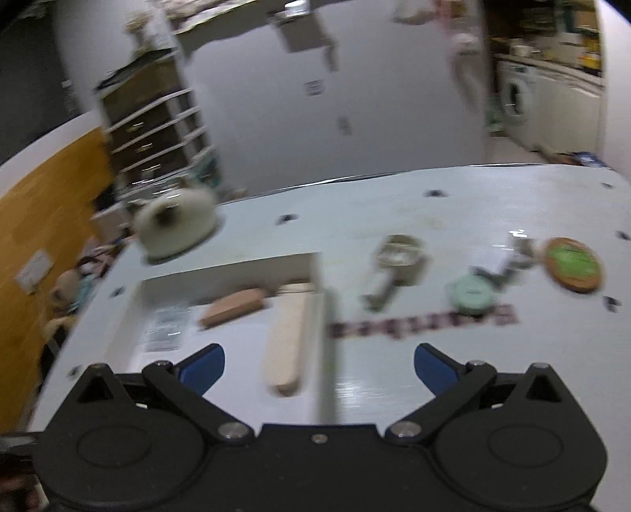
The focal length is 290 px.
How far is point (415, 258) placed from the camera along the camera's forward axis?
316 mm

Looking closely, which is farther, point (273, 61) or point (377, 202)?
point (273, 61)

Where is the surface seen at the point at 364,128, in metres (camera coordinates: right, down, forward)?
(0.158, -0.536, 0.982)

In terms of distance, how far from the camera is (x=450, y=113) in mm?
897

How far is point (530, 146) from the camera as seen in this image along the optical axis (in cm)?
196.1

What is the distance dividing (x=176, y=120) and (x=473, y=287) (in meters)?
0.981

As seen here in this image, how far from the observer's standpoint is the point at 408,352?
0.848 feet

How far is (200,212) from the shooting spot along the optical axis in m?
0.467

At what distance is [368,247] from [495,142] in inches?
105.61

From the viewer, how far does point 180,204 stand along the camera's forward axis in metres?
0.443

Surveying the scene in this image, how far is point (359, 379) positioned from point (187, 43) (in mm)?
1198

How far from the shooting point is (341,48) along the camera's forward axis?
78.2 centimetres

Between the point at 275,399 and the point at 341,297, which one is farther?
the point at 341,297

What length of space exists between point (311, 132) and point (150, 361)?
967 mm

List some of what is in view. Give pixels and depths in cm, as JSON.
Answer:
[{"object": "dark patterned strip", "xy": [422, 323], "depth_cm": 27.7}, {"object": "green coaster", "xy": [574, 264], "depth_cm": 26.1}, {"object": "washing machine", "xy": [517, 98], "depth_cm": 185.1}, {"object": "metal strainer", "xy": [396, 261], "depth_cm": 31.8}]

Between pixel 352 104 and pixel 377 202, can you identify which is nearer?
pixel 377 202

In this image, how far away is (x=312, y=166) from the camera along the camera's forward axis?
110.5 centimetres

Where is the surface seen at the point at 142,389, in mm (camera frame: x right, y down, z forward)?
(-52, 34, 69)
